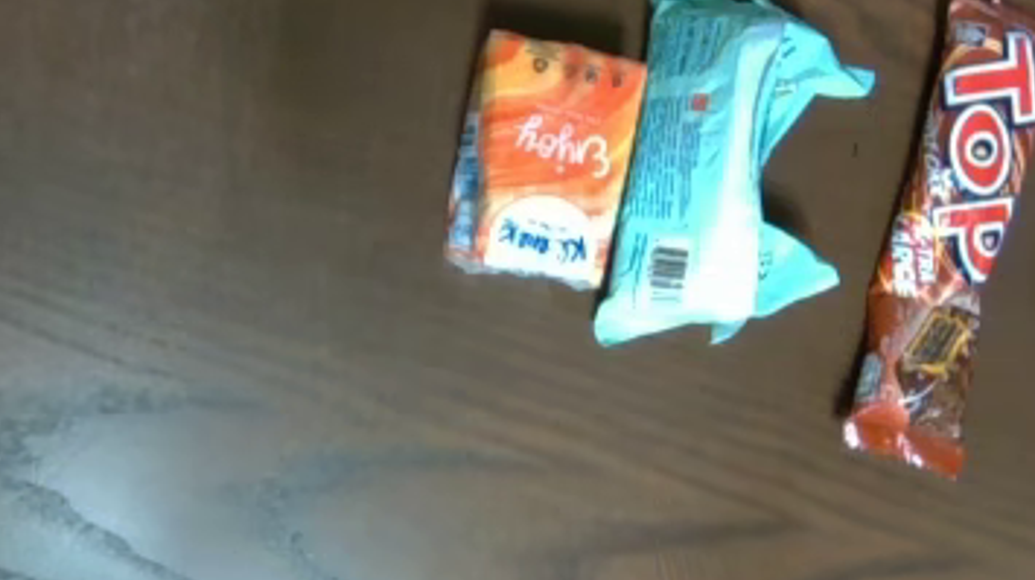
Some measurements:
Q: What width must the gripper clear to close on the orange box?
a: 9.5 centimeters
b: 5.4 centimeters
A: b: 5.4 centimeters
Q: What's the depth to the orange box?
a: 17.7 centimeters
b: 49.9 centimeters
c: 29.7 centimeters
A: c: 29.7 centimeters
